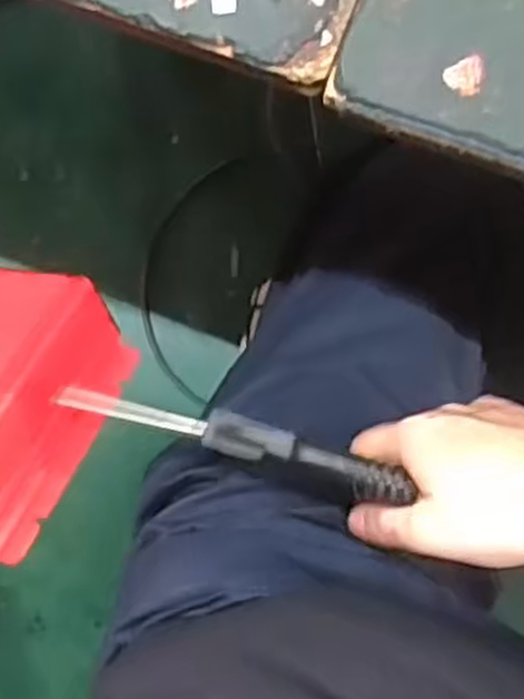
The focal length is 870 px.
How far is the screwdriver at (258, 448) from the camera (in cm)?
41.8
